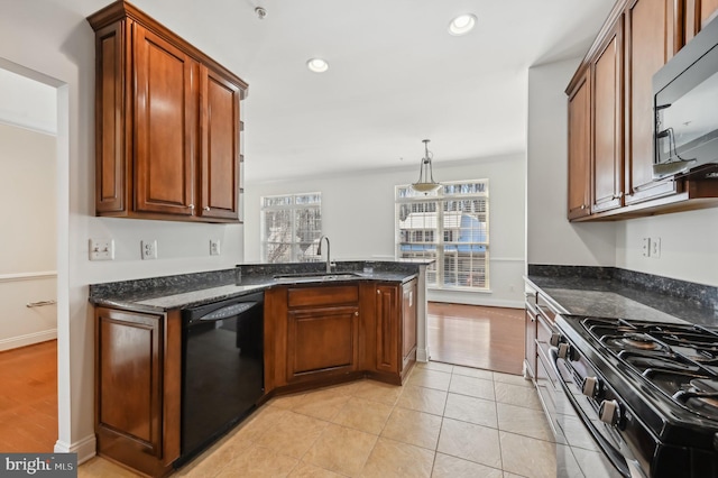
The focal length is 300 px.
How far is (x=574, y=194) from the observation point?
8.03 ft

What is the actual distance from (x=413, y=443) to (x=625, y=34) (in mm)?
2623

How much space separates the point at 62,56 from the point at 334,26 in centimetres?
161

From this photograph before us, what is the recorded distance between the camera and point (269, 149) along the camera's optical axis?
5.24 meters

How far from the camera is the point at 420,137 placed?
14.8 ft

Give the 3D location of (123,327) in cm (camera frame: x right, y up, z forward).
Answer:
(-130, -49, 168)

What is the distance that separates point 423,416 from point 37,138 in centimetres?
508

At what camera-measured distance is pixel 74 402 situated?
1729 mm

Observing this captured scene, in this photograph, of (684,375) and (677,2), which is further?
(677,2)

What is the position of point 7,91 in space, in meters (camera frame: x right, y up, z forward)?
(-3.11, 1.30, 2.69)

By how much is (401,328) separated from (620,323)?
158 cm

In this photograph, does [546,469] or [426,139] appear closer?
[546,469]

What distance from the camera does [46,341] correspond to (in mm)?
3572

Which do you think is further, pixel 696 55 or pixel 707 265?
pixel 707 265

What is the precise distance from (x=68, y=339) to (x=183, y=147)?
1.29 meters

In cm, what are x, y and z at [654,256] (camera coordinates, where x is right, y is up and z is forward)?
(194, -11, 199)

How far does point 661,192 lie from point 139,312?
99.6 inches

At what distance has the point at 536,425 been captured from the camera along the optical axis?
6.66 feet

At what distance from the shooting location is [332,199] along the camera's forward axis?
706cm

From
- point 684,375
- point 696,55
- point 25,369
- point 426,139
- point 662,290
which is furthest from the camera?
point 426,139

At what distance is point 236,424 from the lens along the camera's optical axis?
2053 millimetres

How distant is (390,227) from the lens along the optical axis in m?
6.50

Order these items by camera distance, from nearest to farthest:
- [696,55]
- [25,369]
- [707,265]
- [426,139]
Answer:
1. [696,55]
2. [707,265]
3. [25,369]
4. [426,139]
